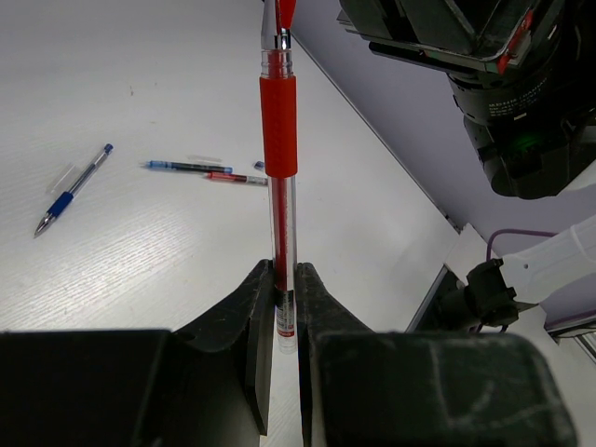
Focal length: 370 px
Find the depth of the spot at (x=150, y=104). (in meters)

~0.492 meters

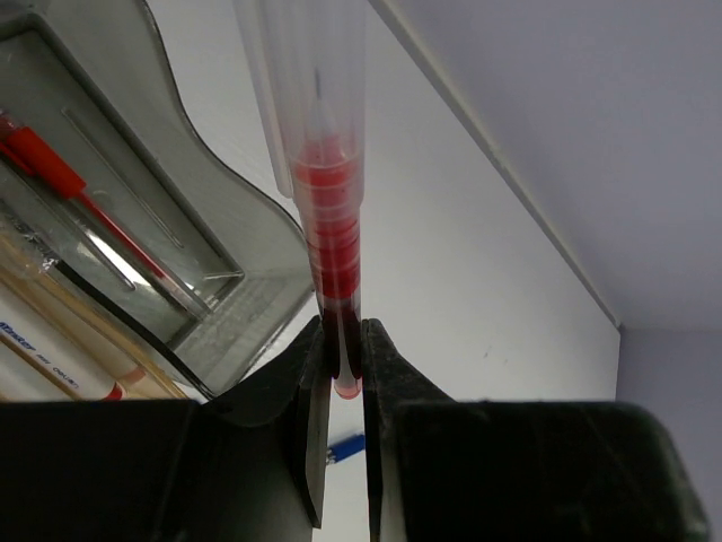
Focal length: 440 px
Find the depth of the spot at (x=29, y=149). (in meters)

~0.169 meters

